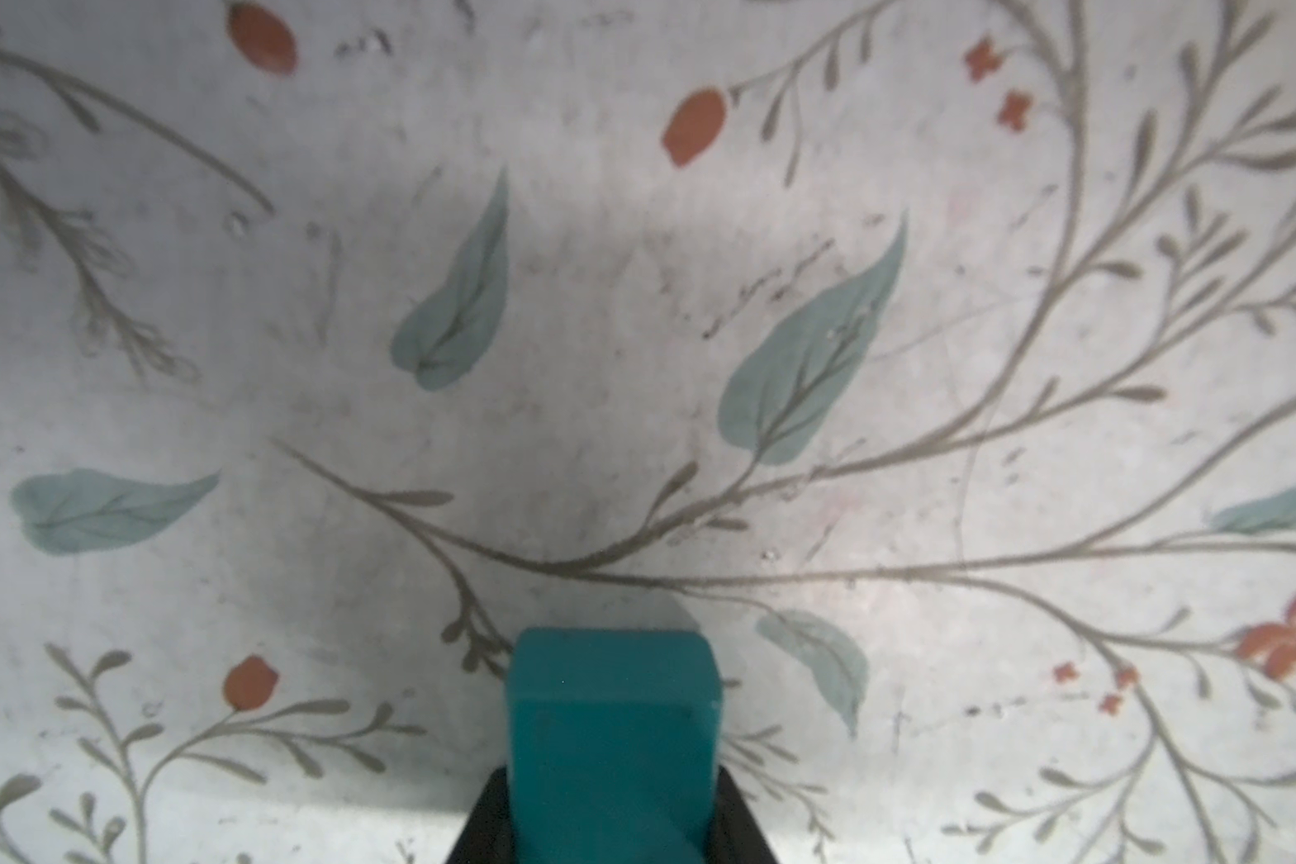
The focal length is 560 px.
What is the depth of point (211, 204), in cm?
6.6
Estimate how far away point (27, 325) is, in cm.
7.1
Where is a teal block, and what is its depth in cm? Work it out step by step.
Location: (615, 696)
Endpoints: (510, 802), (712, 802)
Size in the image = 712 − 510 = 202 px
True size ≈ 2.8 cm
Distance = focal length × true size / size in the image = 560 × 2.8 / 202 = 7.8 cm
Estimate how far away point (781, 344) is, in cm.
7.1
